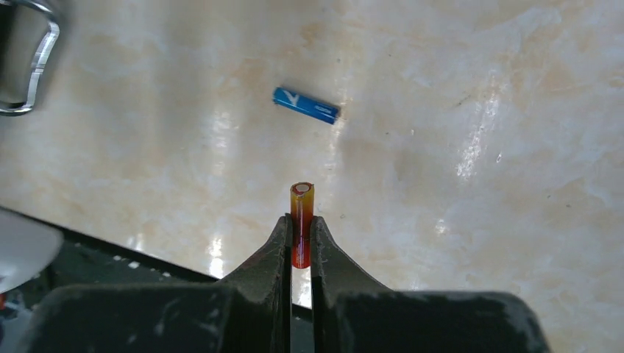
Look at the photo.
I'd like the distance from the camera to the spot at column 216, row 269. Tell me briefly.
Approximately 10.9 inches.
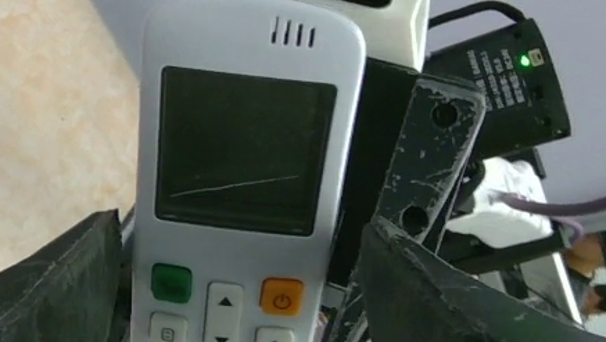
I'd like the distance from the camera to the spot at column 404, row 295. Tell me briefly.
Approximately 4.4 inches.
